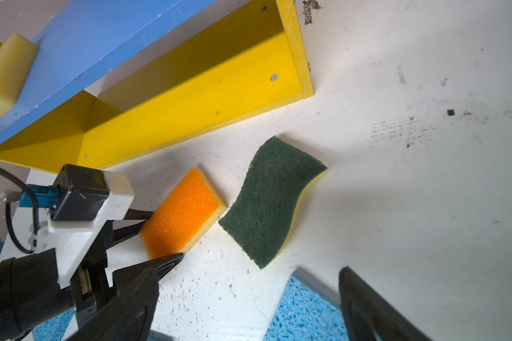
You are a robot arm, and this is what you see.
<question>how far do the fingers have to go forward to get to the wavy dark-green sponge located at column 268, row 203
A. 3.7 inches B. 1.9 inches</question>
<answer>A</answer>
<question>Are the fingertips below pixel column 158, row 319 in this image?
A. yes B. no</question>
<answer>B</answer>
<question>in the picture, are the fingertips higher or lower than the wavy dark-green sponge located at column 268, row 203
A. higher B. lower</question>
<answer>B</answer>
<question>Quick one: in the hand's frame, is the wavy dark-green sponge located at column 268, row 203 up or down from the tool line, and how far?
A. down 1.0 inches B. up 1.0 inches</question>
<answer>A</answer>
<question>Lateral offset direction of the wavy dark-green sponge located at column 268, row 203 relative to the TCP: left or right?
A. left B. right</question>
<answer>B</answer>
